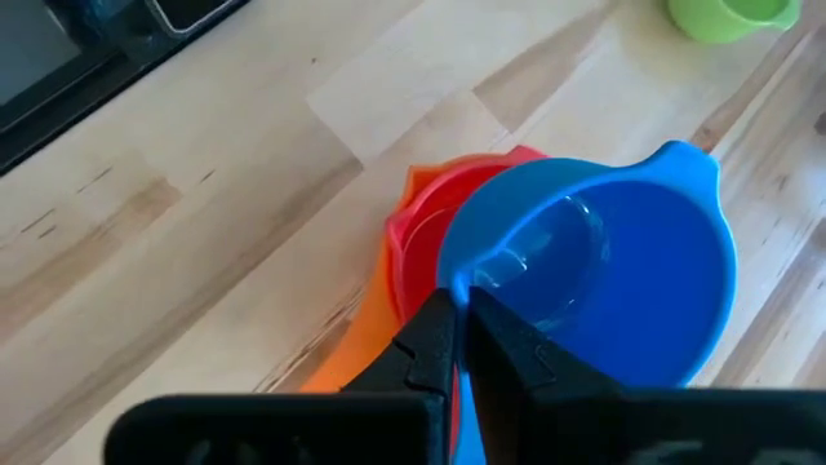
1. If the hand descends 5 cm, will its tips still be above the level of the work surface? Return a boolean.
True.
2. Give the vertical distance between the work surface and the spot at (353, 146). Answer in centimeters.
0.0
